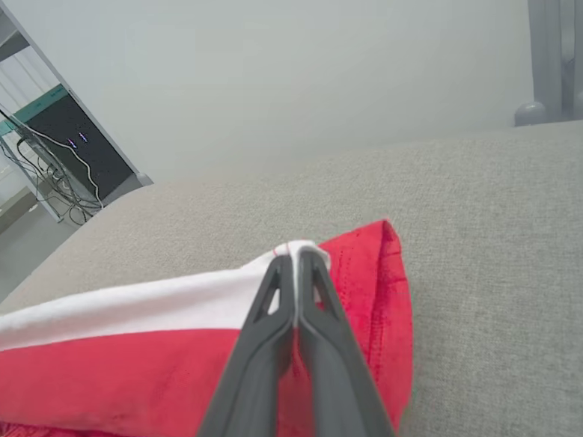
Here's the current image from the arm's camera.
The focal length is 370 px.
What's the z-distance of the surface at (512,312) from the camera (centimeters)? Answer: 17.6 cm
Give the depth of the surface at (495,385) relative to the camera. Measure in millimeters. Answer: 156 mm
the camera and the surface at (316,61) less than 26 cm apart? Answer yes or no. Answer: no
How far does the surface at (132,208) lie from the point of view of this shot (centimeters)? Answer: 52.6 cm
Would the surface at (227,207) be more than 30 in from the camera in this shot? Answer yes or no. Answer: no
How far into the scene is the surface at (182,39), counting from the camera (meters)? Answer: 0.677 m
